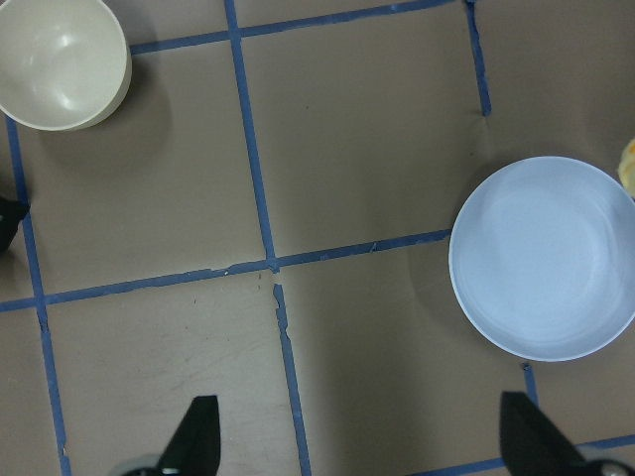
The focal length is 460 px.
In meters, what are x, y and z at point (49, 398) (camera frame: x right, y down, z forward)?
(-0.285, 0.167, 0.478)

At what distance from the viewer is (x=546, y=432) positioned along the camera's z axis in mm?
120

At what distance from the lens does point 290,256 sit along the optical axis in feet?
1.569

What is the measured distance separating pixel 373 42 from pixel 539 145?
20.1cm

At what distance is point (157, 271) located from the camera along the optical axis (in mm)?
476

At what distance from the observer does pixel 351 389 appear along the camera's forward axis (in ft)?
1.584

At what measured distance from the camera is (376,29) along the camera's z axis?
473 millimetres

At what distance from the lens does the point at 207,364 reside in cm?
47.9

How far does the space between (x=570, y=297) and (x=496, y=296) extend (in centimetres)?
7.7

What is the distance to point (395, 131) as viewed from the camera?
0.477 meters

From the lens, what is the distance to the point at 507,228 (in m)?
0.477

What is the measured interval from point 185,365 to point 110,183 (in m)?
0.201

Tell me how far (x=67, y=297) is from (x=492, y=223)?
0.442 metres

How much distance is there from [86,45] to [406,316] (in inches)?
16.74

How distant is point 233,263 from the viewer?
0.477 meters

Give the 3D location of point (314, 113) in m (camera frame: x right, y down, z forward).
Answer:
(-0.012, -0.126, 0.475)

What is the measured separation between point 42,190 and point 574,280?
55.5 centimetres

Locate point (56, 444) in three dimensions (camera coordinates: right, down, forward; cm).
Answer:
(-27.9, 21.6, 47.9)
